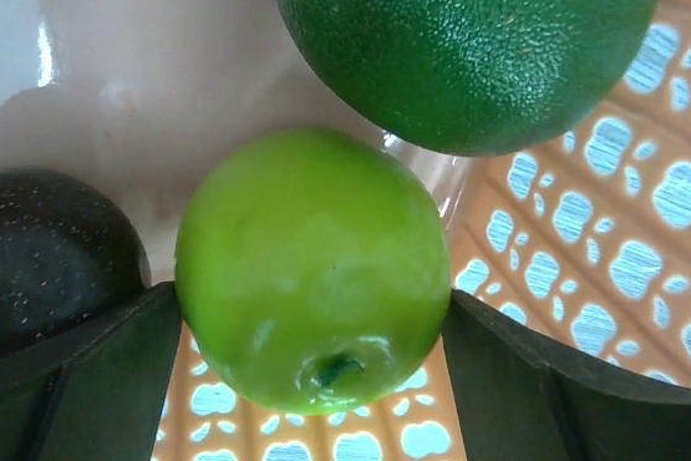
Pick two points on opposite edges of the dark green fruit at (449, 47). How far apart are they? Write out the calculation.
Actual size ≈ 6.8 cm
Endpoints: (298, 47), (639, 47)
Size in the image = 639 − 298 = 341 px
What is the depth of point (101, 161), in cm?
15.0
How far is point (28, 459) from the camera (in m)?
0.071
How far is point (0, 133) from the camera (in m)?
0.139
